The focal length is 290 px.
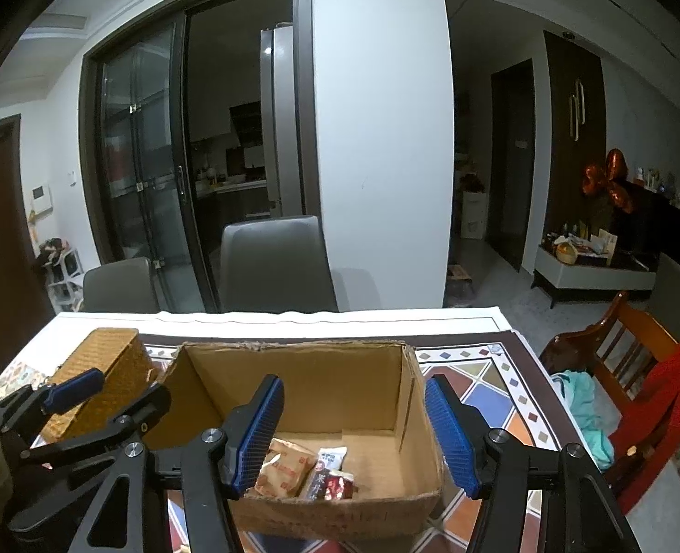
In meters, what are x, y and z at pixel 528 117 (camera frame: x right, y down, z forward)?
(1.686, -1.517, 1.898)

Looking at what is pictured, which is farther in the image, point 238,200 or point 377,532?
point 238,200

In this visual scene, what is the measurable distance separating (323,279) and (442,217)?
66.0cm

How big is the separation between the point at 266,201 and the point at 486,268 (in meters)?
2.546

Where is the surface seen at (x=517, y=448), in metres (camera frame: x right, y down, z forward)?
(0.053, 0.050, 0.061)

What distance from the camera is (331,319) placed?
0.569m

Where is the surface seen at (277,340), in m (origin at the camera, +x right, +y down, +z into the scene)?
(-0.118, 0.119, 0.517)

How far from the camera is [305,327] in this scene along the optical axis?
54.9 centimetres

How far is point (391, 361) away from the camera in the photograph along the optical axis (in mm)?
258

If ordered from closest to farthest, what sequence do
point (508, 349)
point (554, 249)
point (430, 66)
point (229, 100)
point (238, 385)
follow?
point (238, 385), point (508, 349), point (430, 66), point (554, 249), point (229, 100)

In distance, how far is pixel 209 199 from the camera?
3.166 m

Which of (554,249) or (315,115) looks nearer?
(315,115)

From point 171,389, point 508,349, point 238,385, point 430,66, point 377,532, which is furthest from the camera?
point 430,66

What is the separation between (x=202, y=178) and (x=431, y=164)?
10.623ft

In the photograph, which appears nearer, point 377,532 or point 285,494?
point 377,532

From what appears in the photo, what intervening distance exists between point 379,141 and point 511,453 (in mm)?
1236

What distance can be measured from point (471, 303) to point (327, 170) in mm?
1095

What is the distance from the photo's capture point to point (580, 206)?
171.1 centimetres

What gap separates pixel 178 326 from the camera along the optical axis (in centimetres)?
57.7

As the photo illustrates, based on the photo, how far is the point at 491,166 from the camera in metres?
2.769

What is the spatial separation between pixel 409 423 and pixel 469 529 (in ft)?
0.475

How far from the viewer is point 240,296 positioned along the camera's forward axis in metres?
0.965

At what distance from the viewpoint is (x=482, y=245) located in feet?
10.063
